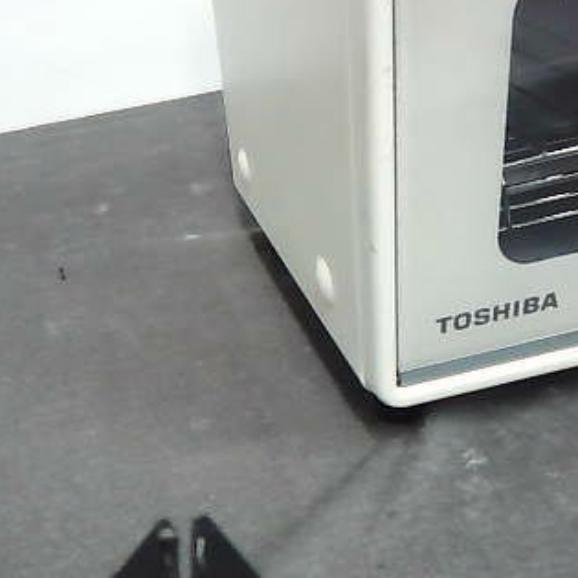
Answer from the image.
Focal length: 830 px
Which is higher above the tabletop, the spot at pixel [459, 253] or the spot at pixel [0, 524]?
The spot at pixel [459, 253]

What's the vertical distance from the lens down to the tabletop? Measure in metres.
About 0.209 meters

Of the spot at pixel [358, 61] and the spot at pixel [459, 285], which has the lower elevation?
The spot at pixel [459, 285]

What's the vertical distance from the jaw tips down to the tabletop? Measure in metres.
About 0.114 meters

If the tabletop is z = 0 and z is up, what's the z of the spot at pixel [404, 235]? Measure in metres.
About 0.090 meters

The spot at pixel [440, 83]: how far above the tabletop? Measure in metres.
About 0.134 meters

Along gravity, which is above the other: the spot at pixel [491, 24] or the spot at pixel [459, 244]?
The spot at pixel [491, 24]

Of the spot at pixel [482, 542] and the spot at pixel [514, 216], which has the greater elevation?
The spot at pixel [514, 216]

